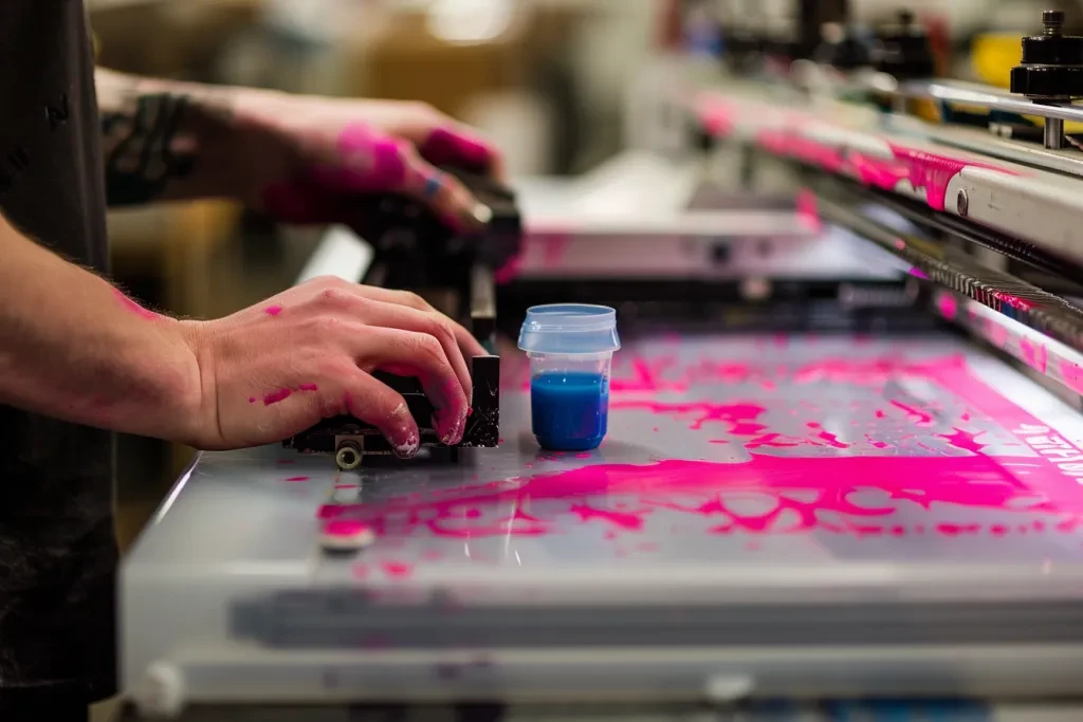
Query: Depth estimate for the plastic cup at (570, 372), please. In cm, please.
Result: around 99.5cm
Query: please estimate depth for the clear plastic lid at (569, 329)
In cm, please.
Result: around 99.0cm
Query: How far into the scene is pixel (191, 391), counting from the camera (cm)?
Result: around 91.2cm
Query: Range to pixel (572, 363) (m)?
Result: around 0.997m
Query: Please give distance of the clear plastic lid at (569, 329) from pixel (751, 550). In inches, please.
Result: around 7.3in
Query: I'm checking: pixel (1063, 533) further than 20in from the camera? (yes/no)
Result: yes
